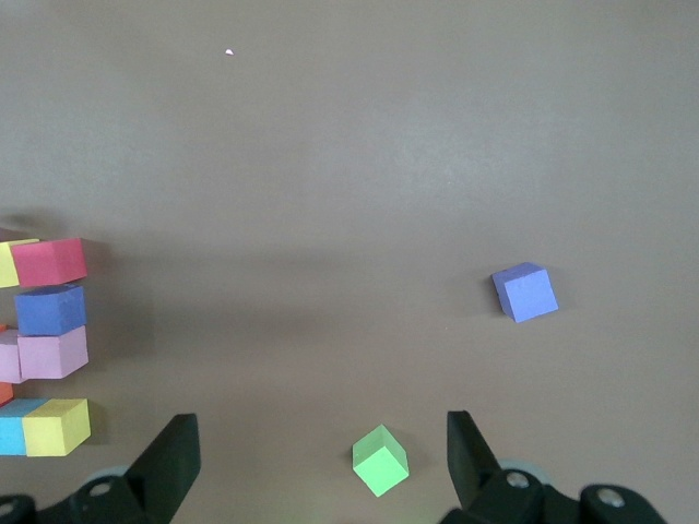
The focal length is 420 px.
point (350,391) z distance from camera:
65.7 cm
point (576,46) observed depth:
56.1 cm
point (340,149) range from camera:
59.7 cm
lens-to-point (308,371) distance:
65.5 cm
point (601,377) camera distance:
63.5 cm
